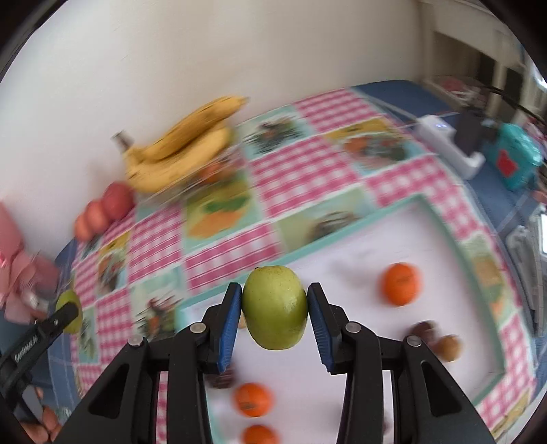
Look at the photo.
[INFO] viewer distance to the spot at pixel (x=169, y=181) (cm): 25.5
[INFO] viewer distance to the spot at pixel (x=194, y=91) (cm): 29.6
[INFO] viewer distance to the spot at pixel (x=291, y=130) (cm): 32.1
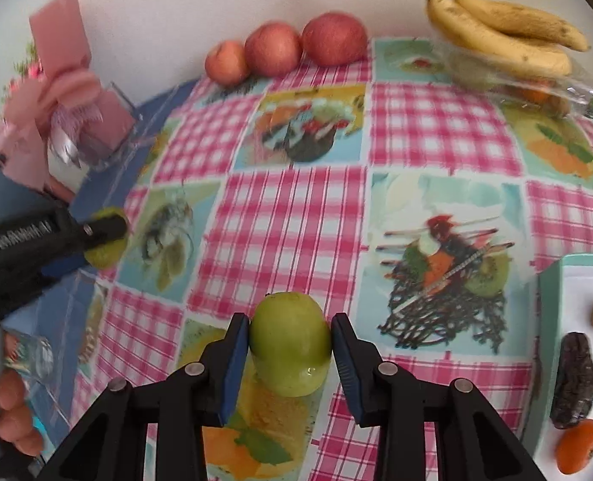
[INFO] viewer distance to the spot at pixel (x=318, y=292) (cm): 15.9
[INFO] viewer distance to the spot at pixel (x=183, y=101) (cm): 35.8
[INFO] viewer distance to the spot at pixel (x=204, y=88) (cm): 35.3
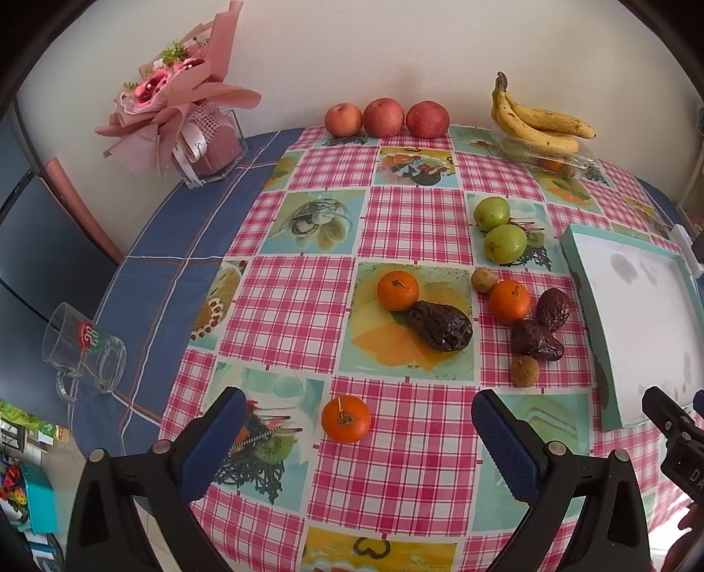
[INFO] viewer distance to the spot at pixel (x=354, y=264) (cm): 27.3
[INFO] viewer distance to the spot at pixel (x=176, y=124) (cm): 25.0
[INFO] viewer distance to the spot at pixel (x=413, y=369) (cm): 21.4
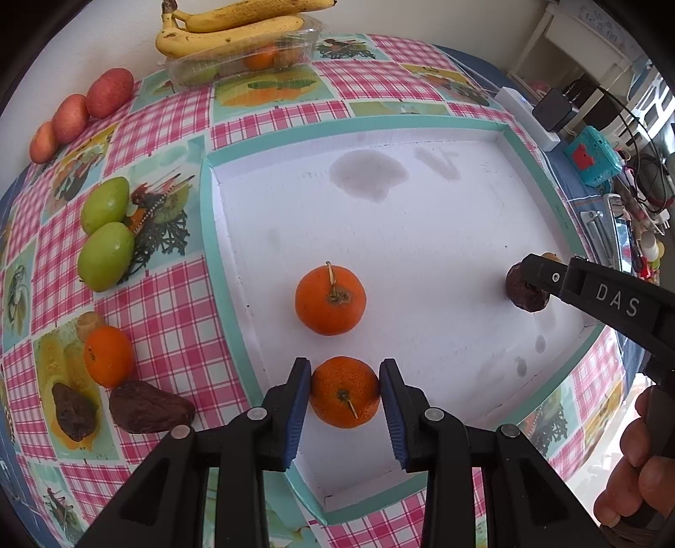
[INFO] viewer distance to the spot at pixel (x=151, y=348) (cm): 13.1
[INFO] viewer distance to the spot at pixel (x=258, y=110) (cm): 17.8
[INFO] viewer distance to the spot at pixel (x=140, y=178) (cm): 15.4
